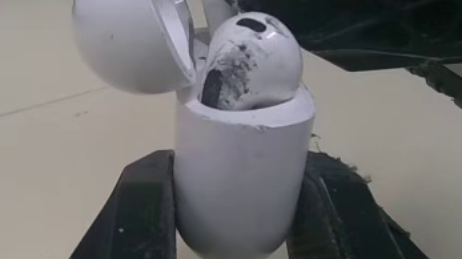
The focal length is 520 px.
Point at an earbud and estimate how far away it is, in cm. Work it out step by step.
Pixel: (254, 64)
Endpoints: (208, 55), (301, 72)
Apparent size = √((301 - 208)² + (72 - 55)²) = 95 px
Real size ≈ 1.3 cm
Depth = focal length × real size / apparent size = 520 × 1.3 / 95 = 7.1 cm
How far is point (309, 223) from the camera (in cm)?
7.4
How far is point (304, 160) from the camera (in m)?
0.076
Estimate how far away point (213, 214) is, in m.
0.076
